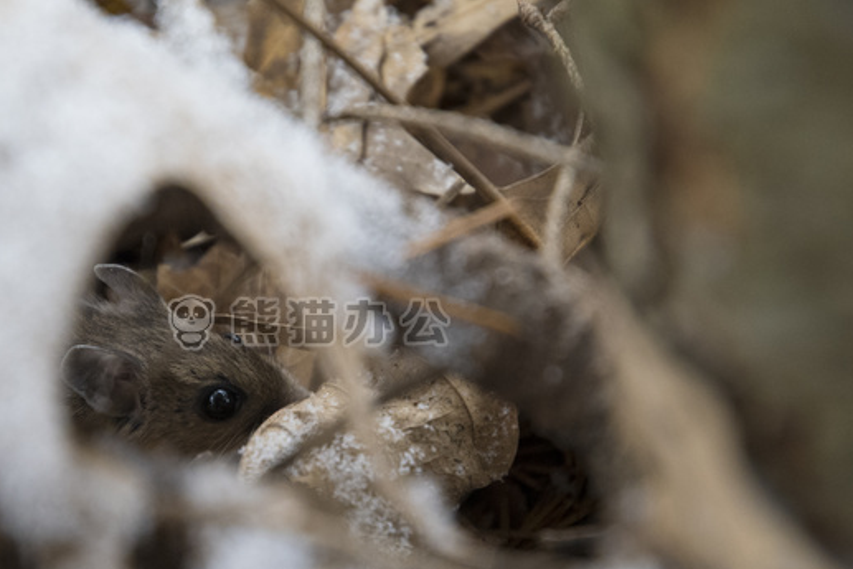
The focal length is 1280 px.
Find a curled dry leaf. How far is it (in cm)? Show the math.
Location: (408, 439)
Opposite edges: (243, 459), (517, 436)
Apparent span = √((517 - 243)² + (459 - 436)²) = 275 px
Actual span ≈ 4.0 cm
Distance from the camera = focal length · actual span / apparent span = 1280 · 4.0 / 275 = 18.6 cm
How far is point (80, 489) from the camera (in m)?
0.117
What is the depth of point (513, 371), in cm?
13.0
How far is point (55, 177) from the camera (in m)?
0.120
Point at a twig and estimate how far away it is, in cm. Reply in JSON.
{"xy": [381, 91], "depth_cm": 16.6}
